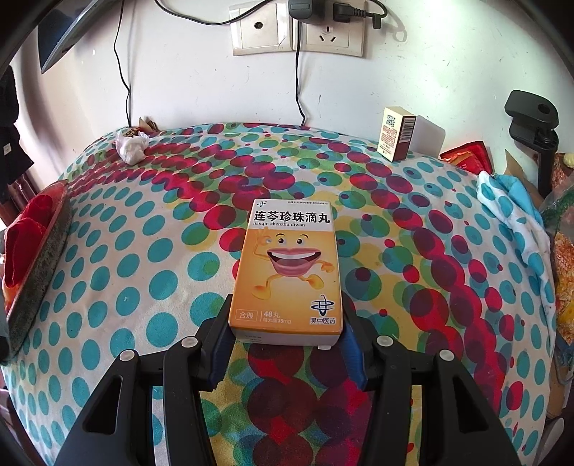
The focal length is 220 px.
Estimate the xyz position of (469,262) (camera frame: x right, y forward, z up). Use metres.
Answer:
(0.152, 0.137, -0.016)

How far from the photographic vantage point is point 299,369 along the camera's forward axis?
0.101 meters

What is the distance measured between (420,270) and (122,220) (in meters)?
0.272

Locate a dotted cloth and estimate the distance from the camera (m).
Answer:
(143, 251), 0.155 m

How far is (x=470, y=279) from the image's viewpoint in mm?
127

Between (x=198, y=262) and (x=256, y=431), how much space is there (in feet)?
0.379

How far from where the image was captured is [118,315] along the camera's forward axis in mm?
118

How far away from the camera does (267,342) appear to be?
0.321 ft

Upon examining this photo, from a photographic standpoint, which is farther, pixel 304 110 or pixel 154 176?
pixel 304 110

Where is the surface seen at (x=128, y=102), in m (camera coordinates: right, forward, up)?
(-0.254, 0.231, 0.226)

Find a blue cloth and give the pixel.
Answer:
(517, 208)

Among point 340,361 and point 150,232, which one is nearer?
point 340,361

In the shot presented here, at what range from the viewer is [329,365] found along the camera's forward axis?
102mm

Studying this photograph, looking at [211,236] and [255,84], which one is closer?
[211,236]

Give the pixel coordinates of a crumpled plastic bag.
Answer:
(131, 148)

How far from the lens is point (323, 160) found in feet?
0.740

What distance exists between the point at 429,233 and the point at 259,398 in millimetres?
174

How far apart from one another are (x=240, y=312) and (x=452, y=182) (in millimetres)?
272

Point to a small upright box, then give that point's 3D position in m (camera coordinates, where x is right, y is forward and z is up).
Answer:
(394, 134), at (0.119, 0.201, 0.120)

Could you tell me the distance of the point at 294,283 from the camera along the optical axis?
0.100 meters

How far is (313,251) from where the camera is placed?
0.111m
